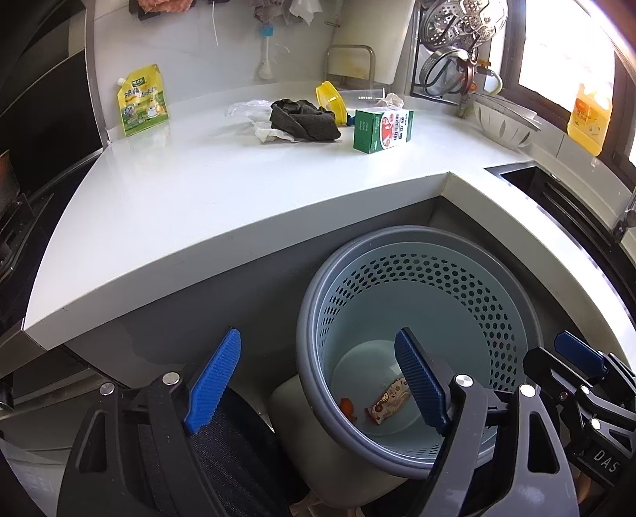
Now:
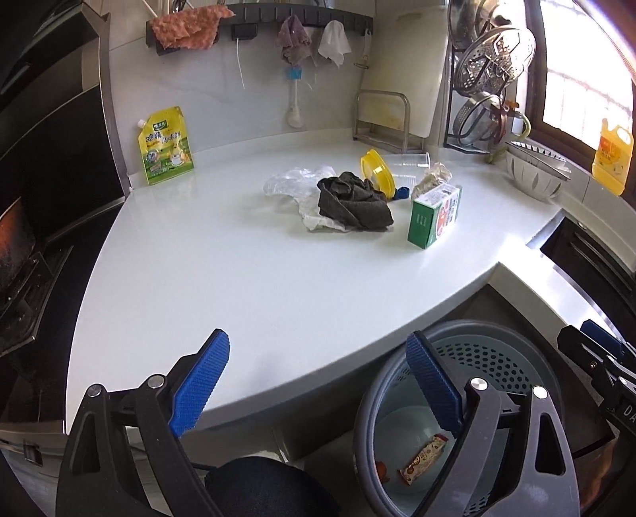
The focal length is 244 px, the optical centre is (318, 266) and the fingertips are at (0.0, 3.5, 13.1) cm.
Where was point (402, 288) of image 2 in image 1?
[338, 175]
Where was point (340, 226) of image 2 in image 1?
[290, 136]
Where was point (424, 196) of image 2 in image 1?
[367, 108]
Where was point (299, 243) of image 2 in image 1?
[250, 151]
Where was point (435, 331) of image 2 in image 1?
[379, 233]
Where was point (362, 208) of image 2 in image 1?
[308, 119]
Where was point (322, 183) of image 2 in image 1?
[275, 104]
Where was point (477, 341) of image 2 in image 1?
[433, 253]
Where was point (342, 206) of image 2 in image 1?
[289, 117]
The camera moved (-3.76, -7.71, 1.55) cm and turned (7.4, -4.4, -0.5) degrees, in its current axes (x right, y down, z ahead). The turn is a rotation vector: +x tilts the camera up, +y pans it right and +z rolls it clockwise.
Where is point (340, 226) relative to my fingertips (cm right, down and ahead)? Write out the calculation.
In image 1: (290, 136)
Lens distortion: too large to triangulate
Estimated depth ≈ 27.3 cm
Right of the camera = (x − centre x) × depth / focal length = (340 − 318) × 27.3 / 244 = 2.5 cm
Down from the camera = (y − centre y) × depth / focal length = (226 − 266) × 27.3 / 244 = -4.5 cm
From the fingertips = (right, down, depth) − fingertips = (2.5, -4.5, 27.3) − (0.0, 3.5, 13.1) = (2.5, -8.0, 14.2) cm
Between the fingers? no
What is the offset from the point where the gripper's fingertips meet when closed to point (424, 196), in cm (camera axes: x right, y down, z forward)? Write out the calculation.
In image 1: (367, 108)
Lens distortion: too large to triangulate
Estimated depth ≈ 24.4 cm
Right of the camera ≈ 11.7 cm
Down from the camera ≈ -7.7 cm
From the fingertips = (right, down, depth) − fingertips = (11.7, -7.7, 24.4) − (0.0, 3.5, 13.1) = (11.7, -11.2, 11.3) cm
Between the fingers? no
